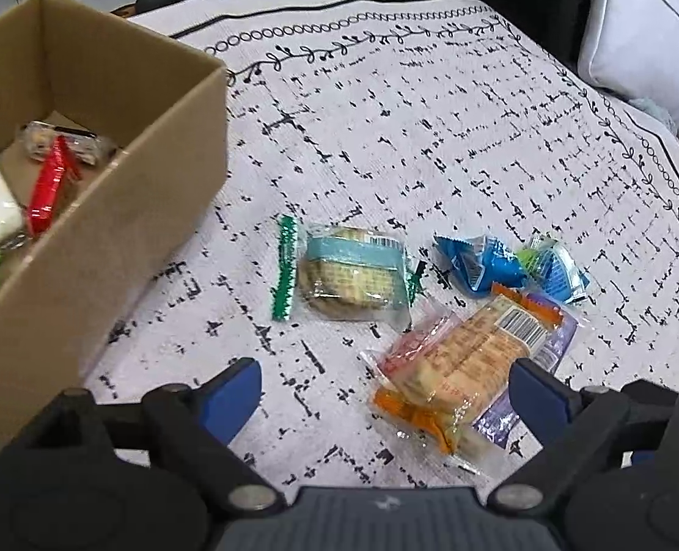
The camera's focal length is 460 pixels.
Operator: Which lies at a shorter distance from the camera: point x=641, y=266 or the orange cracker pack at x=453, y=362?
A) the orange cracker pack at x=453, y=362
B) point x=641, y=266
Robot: A) the orange cracker pack at x=453, y=362
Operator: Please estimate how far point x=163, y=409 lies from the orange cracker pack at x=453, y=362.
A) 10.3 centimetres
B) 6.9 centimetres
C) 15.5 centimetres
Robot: C) 15.5 centimetres
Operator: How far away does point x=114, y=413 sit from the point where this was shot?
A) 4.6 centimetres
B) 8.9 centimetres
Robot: B) 8.9 centimetres
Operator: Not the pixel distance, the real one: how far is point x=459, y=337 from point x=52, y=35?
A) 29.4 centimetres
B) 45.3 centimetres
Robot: A) 29.4 centimetres
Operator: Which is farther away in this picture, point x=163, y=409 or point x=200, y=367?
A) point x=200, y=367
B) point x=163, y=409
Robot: A) point x=200, y=367
